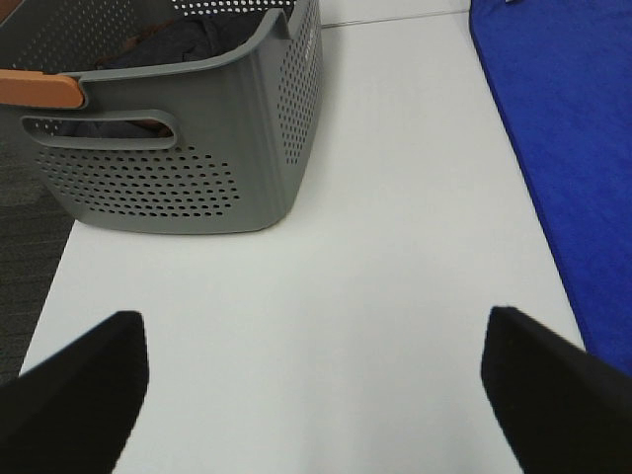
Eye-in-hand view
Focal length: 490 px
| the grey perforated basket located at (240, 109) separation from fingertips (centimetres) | 25.8 |
